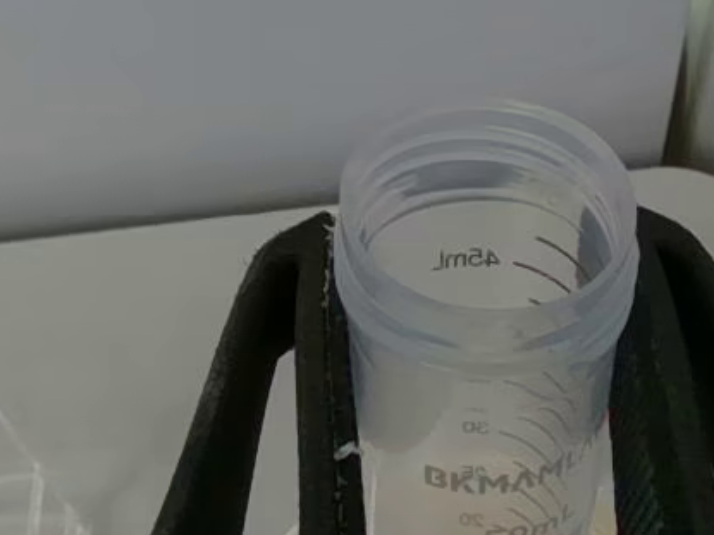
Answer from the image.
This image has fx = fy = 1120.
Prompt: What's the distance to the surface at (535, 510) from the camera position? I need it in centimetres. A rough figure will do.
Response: 16 cm

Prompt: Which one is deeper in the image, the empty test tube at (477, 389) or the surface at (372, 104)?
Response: the surface at (372, 104)

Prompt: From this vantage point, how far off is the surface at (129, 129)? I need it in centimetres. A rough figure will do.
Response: 34 cm

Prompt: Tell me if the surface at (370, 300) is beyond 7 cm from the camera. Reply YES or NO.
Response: YES

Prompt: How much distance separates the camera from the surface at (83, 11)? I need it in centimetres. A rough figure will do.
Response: 30 cm

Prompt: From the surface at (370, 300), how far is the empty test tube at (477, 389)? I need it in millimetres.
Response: 17 mm

